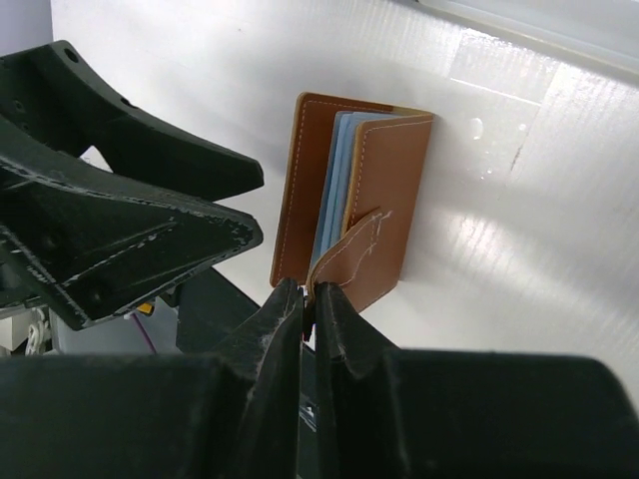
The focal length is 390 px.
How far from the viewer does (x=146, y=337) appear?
1.620ft

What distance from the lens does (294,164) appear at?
0.179 meters

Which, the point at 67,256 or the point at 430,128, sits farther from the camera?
the point at 430,128

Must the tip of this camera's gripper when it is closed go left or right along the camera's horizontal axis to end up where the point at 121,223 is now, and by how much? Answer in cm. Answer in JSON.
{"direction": "left", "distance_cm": 7.3}

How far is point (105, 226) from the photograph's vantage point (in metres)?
0.144

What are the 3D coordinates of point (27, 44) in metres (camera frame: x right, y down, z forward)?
(-0.389, -0.262, 0.502)

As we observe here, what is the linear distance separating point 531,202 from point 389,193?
7.0 centimetres

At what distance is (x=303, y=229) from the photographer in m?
0.191

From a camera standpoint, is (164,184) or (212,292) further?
(212,292)

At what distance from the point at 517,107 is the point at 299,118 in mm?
104

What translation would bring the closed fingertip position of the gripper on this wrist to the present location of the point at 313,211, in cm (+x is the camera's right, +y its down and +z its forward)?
(-0.1, -3.3, 4.0)

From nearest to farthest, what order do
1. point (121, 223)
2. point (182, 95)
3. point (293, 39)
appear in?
point (121, 223) → point (293, 39) → point (182, 95)

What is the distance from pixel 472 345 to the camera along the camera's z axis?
0.739 ft

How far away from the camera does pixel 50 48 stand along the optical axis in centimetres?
16.9

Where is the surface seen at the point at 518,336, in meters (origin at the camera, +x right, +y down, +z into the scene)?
(0.107, 0.051, 0.208)

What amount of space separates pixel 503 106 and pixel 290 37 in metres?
0.142

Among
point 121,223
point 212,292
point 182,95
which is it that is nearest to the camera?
point 121,223

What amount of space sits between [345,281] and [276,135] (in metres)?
0.149

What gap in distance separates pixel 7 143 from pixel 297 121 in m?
0.106

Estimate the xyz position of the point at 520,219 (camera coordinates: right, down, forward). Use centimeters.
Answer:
(10.1, -1.1, 19.3)

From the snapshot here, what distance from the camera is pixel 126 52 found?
36.5cm

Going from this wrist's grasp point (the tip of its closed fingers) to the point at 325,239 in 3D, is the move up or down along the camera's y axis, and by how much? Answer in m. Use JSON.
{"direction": "up", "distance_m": 0.019}

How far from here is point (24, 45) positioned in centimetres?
50.2

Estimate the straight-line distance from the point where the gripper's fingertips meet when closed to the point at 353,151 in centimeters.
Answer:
5.7

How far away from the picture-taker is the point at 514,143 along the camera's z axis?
187mm

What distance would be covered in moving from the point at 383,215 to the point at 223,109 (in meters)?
0.181

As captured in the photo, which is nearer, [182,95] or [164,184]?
[164,184]
